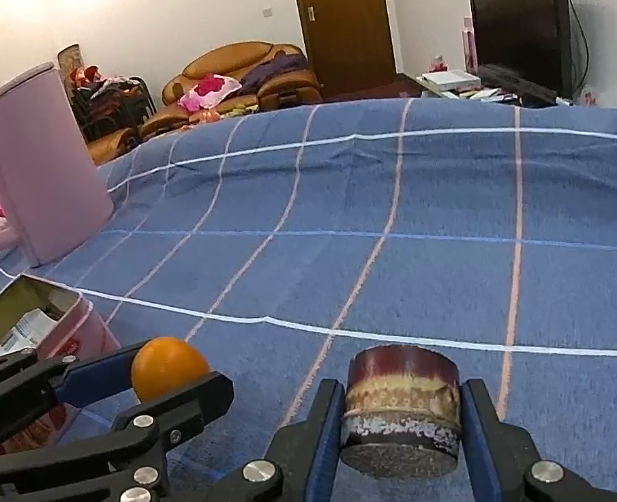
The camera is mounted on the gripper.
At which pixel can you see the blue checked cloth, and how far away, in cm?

[530, 237], 23.5 centimeters

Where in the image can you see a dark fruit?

This image doesn't seem to have a dark fruit in it.

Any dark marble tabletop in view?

no

